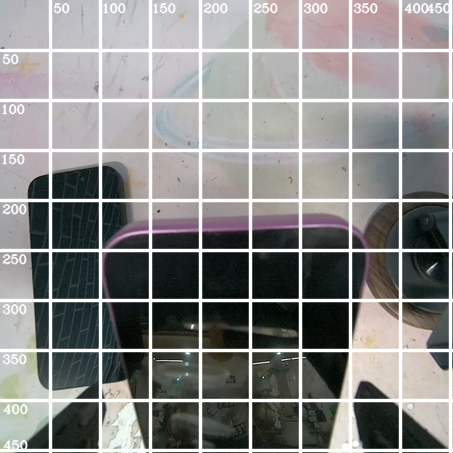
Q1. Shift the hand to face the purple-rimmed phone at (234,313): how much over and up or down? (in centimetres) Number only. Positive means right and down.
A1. [+0.2, -4.0]

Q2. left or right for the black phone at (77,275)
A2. left

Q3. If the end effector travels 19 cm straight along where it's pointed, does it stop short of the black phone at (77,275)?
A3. Nope

